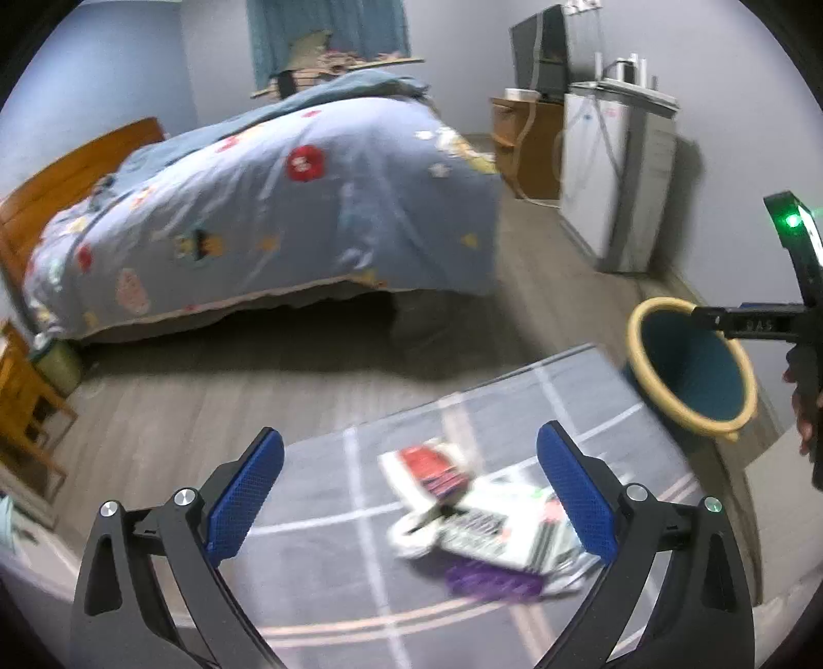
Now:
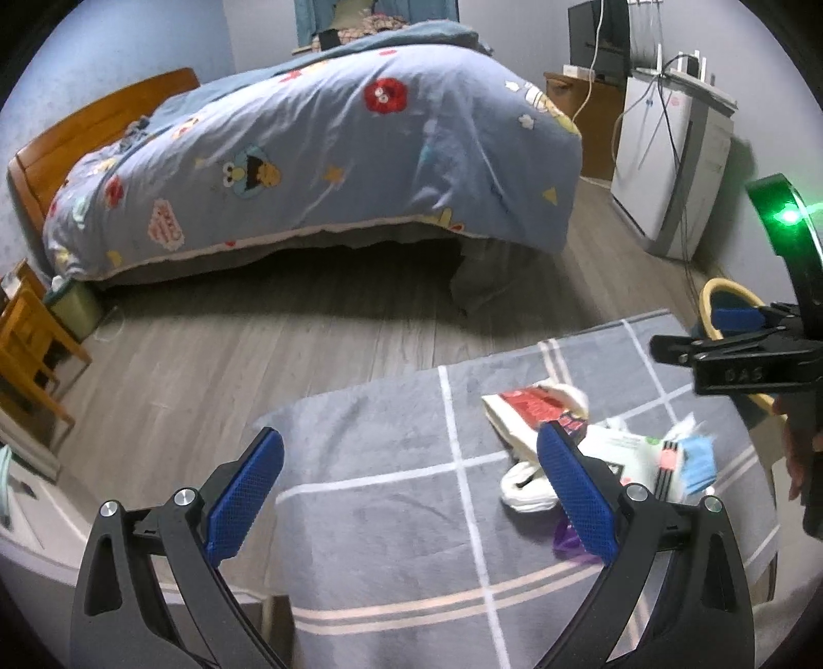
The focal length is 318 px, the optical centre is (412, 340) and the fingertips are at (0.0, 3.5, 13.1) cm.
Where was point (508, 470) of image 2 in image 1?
[399, 519]
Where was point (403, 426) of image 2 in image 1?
[318, 480]
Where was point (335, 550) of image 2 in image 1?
[268, 581]
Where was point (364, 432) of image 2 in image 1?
[289, 485]
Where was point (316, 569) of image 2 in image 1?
[257, 595]
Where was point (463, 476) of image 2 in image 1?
[364, 523]
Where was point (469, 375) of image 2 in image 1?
[375, 435]
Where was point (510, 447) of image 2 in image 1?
[400, 500]
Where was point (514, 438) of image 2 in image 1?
[400, 493]
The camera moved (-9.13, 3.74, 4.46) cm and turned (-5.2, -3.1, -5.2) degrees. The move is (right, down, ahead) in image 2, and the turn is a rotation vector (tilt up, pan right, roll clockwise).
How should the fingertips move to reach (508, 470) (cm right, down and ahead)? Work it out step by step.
Same point in image 1: (399, 519)
Lens distortion: too large to triangulate
Depth ≈ 25.3 cm
Right of the camera ≈ 8.4 cm
Down from the camera ≈ 11.4 cm
Offset = (right, down, depth) − fingertips = (8.4, 11.4, 25.3) − (0.0, 3.5, 13.1) = (8.4, 7.9, 12.2) cm
Would the fingertips close on that exact spot? no
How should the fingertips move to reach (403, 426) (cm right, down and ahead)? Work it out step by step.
Same point in image 1: (318, 480)
Lens distortion: too large to triangulate
Depth ≈ 28.8 cm
Right of the camera ≈ -0.8 cm
Down from the camera ≈ 8.0 cm
Offset = (right, down, depth) − fingertips = (-0.8, 8.0, 28.8) − (0.0, 3.5, 13.1) = (-0.8, 4.5, 15.7) cm
Would the fingertips close on that exact spot? no
